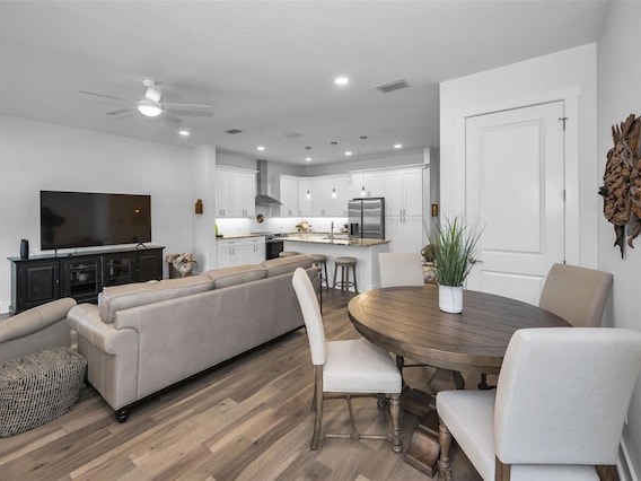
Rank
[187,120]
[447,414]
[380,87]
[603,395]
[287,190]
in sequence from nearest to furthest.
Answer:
[603,395] → [447,414] → [380,87] → [187,120] → [287,190]

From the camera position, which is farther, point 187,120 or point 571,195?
point 187,120

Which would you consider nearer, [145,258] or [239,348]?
[239,348]

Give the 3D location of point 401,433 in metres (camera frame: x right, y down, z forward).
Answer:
(0.51, 1.23, 2.05)

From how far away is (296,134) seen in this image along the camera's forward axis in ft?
18.7

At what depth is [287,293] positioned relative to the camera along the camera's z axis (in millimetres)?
3317

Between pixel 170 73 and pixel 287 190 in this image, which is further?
pixel 287 190

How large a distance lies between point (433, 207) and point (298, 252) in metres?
3.20

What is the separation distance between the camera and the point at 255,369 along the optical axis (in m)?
2.89

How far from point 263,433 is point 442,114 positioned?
341cm

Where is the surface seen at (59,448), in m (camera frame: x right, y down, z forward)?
(-1.58, 1.26, 1.88)

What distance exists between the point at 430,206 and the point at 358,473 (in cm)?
625

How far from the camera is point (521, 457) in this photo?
114 cm

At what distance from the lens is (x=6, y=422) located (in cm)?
195

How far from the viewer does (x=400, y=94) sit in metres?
3.82

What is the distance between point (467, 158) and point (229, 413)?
316cm

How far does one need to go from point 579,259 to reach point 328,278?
407 centimetres

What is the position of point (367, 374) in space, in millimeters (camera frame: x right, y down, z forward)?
(267, 770, 1836)

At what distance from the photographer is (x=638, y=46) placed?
1.68 meters

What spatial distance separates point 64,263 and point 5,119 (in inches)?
86.1

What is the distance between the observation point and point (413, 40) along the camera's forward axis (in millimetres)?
2629

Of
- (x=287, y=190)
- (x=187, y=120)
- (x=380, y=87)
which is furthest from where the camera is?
(x=287, y=190)

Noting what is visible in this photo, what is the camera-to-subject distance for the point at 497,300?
2.25m
